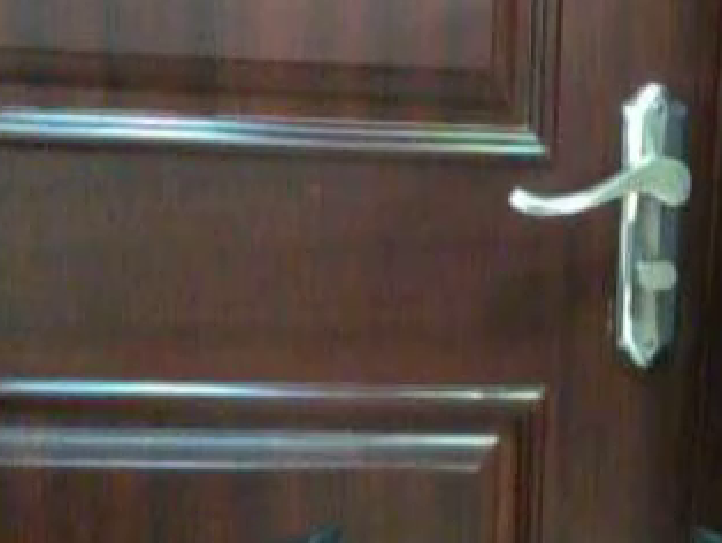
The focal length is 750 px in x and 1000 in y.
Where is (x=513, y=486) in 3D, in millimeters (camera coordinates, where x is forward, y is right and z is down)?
(566, 119, 125)

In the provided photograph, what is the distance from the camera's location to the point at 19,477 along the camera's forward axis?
0.598 meters

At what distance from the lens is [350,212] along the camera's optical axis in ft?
1.809

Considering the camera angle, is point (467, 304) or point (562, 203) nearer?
point (562, 203)

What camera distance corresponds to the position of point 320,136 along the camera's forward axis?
1.794 ft

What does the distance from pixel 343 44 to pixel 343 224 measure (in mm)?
95

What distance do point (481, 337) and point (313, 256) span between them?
5.15 inches

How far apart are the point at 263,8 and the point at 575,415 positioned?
1.043ft

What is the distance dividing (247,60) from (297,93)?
0.125ft

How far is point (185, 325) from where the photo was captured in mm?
572

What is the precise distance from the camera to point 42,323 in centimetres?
58.2

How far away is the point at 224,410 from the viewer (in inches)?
22.75

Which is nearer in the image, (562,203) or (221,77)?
(562,203)

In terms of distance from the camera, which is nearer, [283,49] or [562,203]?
[562,203]

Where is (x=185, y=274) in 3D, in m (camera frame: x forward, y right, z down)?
(0.567, -0.123, 0.002)

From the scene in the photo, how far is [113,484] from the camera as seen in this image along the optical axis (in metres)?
0.592

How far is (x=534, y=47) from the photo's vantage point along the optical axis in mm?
528

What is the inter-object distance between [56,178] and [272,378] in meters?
0.182

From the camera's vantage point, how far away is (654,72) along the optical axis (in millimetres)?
520

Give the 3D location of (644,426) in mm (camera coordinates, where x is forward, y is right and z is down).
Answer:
(549, 219, 90)

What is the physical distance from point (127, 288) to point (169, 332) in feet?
0.120
